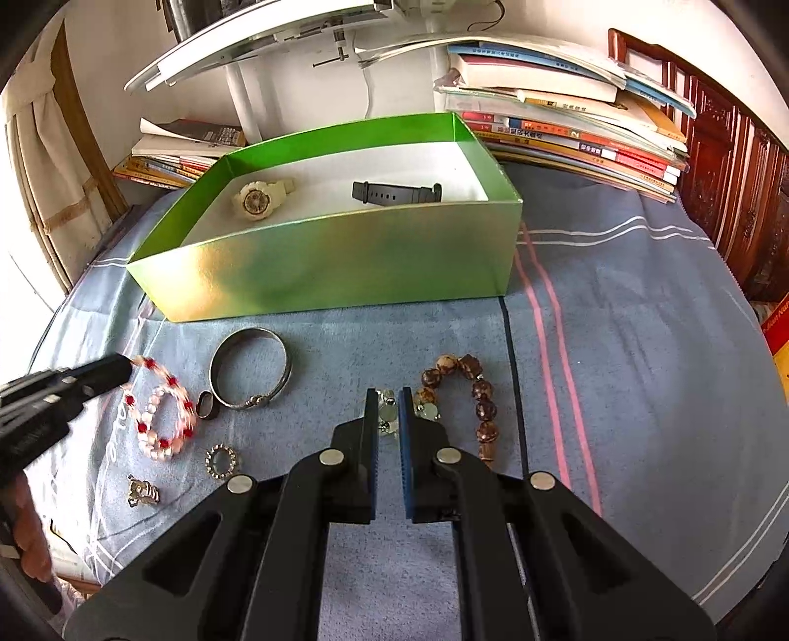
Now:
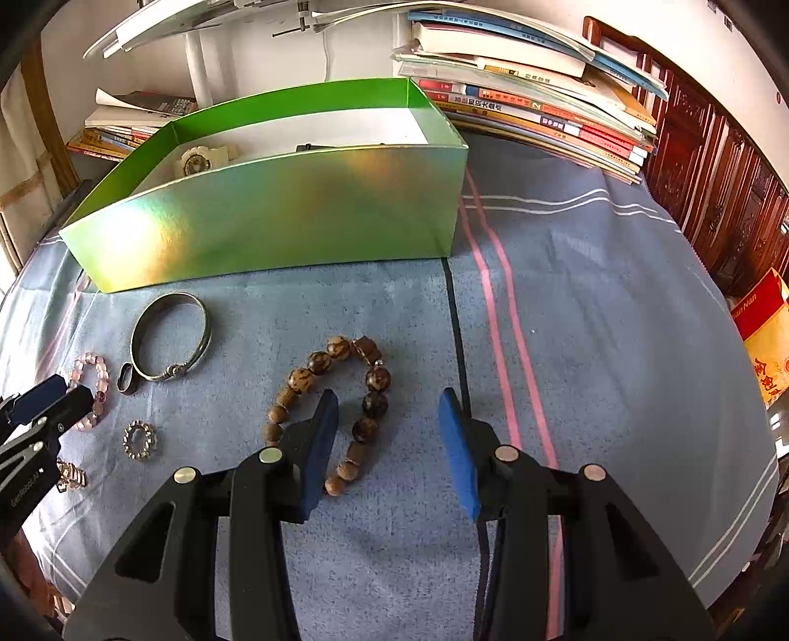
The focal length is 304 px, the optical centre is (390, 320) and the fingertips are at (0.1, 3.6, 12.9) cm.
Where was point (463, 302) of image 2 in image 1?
[518, 339]
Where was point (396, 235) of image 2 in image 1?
[459, 279]
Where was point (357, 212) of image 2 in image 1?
[425, 260]
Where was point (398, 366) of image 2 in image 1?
[465, 395]
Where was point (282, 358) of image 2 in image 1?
[362, 391]
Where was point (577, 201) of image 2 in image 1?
[617, 230]
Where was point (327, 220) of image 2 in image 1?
[397, 266]
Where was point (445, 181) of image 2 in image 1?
[503, 233]
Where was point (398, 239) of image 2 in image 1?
[460, 281]
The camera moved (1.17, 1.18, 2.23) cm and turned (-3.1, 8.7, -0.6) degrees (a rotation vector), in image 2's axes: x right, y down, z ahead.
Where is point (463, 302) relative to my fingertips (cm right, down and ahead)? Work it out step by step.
Same point in image 1: (518, 339)
Lens distortion: too large to triangulate
Depth ≈ 15.9 cm
Right of the camera = (x - centre x) * depth / focal length = (463 - 390) * 15.9 / 304 = 3.8 cm
Down from the camera = (y - centre y) * depth / focal length = (302 - 320) * 15.9 / 304 = -0.9 cm
Offset = (right, down, depth) - fingertips = (3.8, -0.9, 15.9) - (0.1, 3.6, 12.9) = (3.7, -4.5, 3.0) cm
Between the fingers? no
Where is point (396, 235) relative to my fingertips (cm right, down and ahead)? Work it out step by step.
Same point in image 1: (459, 279)
Lens distortion: small
With the camera's turn undone = (459, 279) rotated by (3.1, -8.7, 0.6) degrees = (413, 264)
Shift in y = 264 - 235 = 29 px
Pixels from centre = 264 - 320 = -56 px
Depth = (focal length * move down - pixels from centre * move ahead) / shift = (304 * 1.18 - (-56) * 2.23) / 29 = (358.72 - (-124.88)) / 29 = 483.6 / 29 = 16.7 cm
Right of the camera = (x - centre x) * depth / focal length = (396 - 390) * 16.7 / 304 = 0.3 cm
Down from the camera = (y - centre y) * depth / focal length = (235 - 320) * 16.7 / 304 = -4.7 cm
Offset = (right, down, depth) - fingertips = (0.3, -4.7, 16.7) - (0.1, 3.6, 12.9) = (0.2, -8.3, 3.8) cm
Between the fingers? no
